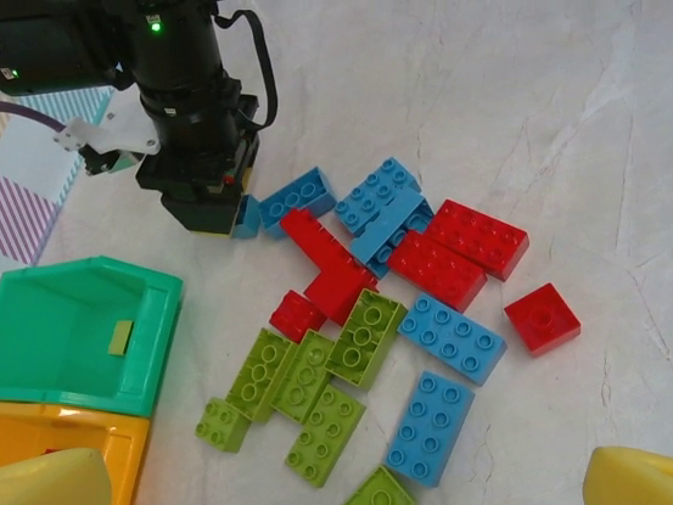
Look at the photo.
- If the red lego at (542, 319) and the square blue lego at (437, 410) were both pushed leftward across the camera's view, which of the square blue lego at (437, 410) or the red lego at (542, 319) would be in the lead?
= the square blue lego
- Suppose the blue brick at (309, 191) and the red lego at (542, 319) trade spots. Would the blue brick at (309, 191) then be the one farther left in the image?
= no
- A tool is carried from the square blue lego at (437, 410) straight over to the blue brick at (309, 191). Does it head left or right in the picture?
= left
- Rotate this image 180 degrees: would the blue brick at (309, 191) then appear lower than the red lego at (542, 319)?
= yes
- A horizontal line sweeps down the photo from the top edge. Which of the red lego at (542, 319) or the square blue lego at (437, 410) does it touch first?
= the red lego
